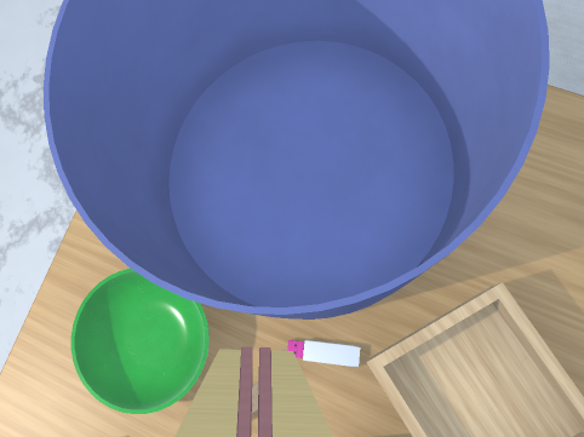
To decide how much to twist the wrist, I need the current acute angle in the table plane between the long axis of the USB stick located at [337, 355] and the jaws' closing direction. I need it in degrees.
5
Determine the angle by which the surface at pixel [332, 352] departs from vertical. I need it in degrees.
90
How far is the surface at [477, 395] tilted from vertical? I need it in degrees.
90
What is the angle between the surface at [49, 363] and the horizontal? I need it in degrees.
0
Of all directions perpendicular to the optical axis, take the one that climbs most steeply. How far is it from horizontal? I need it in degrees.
13
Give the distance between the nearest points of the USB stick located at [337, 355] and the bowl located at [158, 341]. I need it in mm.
58
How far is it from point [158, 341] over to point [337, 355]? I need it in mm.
137
